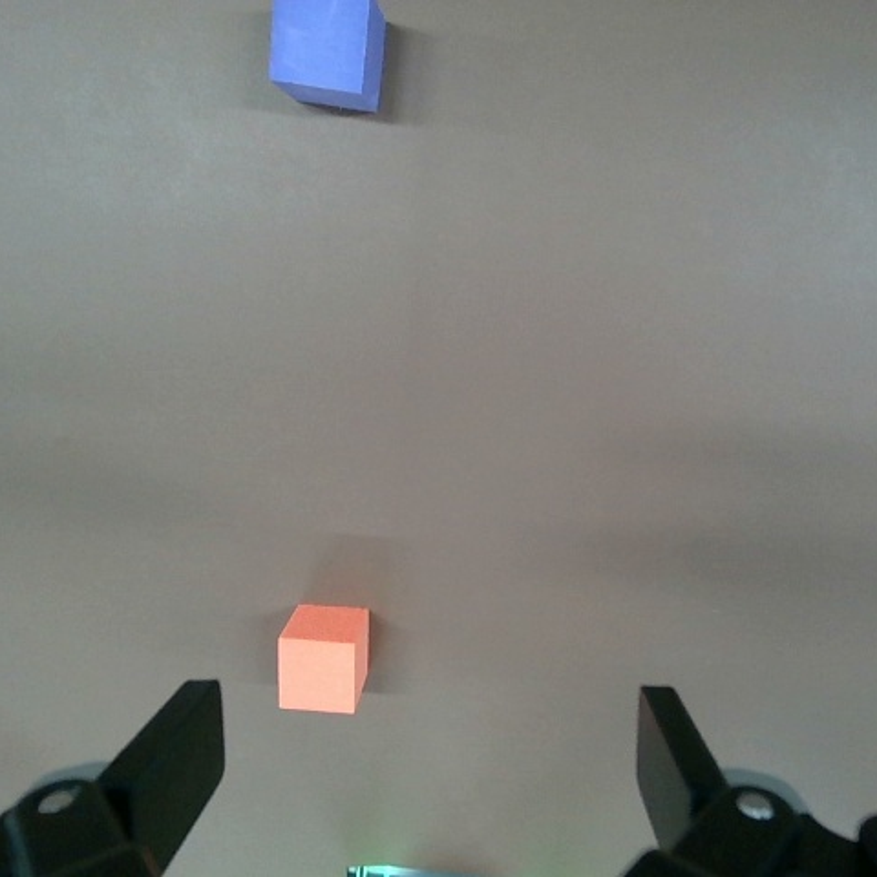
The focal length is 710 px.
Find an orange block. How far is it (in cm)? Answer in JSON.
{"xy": [322, 647], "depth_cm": 54.6}
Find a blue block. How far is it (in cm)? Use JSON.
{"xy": [326, 41], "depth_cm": 43.5}
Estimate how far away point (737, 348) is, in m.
0.539
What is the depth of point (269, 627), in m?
0.606
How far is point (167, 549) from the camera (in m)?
0.588
